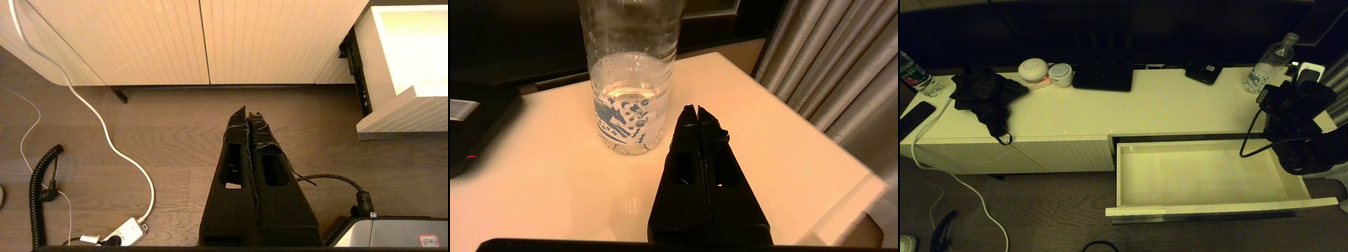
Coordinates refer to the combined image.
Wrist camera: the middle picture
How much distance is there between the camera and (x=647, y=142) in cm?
20.9

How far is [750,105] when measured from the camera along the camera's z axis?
0.305 m

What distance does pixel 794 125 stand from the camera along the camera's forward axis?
0.288 m

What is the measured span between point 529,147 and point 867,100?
65.6 cm

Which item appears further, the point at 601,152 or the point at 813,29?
the point at 813,29

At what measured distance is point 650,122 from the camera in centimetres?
18.8

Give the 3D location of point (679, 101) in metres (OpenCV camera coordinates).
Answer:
(0.005, -0.034, 0.294)

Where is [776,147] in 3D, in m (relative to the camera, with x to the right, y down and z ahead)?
(0.116, 0.023, 0.257)

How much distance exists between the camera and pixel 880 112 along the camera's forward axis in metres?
0.508

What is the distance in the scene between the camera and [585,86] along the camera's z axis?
0.923 feet

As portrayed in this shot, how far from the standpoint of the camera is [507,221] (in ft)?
0.553

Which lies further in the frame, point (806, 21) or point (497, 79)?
point (806, 21)

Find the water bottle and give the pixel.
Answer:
[630,87]

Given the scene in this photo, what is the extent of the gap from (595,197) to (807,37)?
642 millimetres

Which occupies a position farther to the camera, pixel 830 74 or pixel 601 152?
pixel 830 74

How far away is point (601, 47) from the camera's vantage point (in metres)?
0.138

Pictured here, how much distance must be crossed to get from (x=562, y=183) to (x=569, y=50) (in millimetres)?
272

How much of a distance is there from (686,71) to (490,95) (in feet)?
0.798
